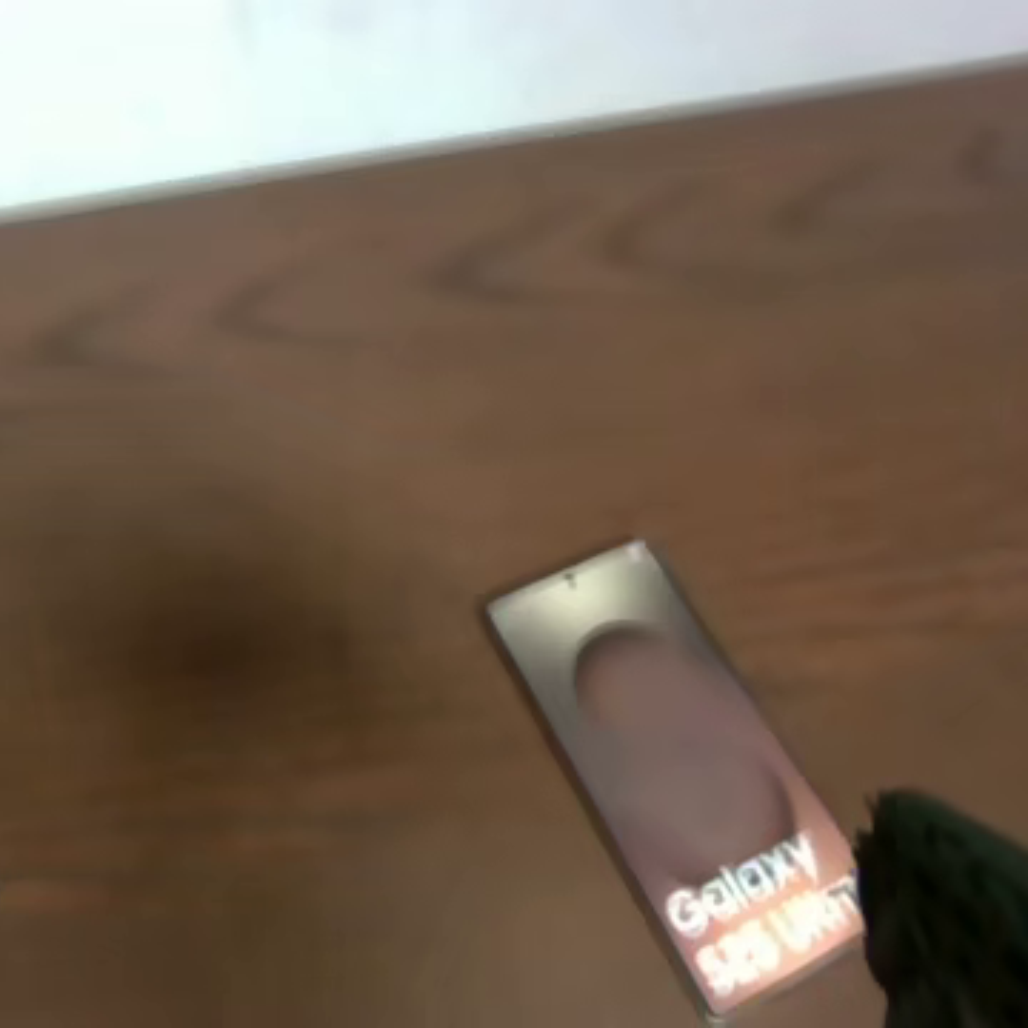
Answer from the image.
Need the phone's length.
Options: 34.4 centimeters | 16.2 centimeters
16.2 centimeters

From this vantage point, how far off is the phone?
Options: 122.1 centimeters | 50.5 centimeters | 32.4 centimeters | 78.5 centimeters
32.4 centimeters

